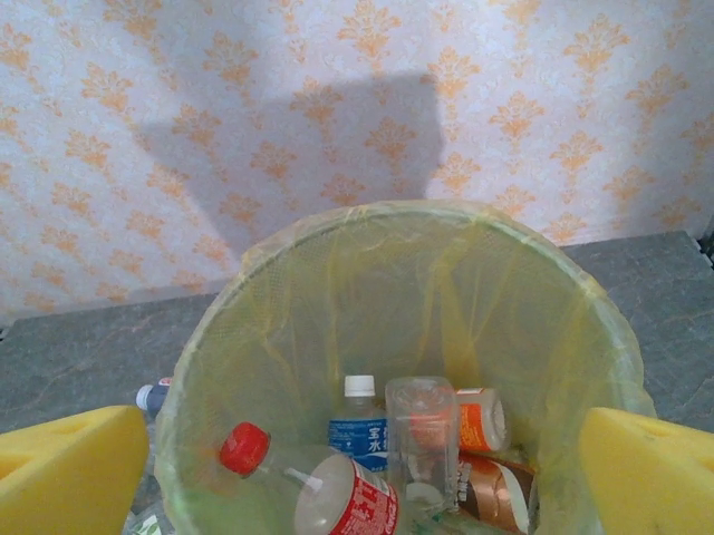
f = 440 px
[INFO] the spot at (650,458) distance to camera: 7 cm
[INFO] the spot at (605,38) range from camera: 42 cm
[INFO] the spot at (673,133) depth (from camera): 49 cm
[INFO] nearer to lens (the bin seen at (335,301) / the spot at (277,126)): the bin seen at (335,301)
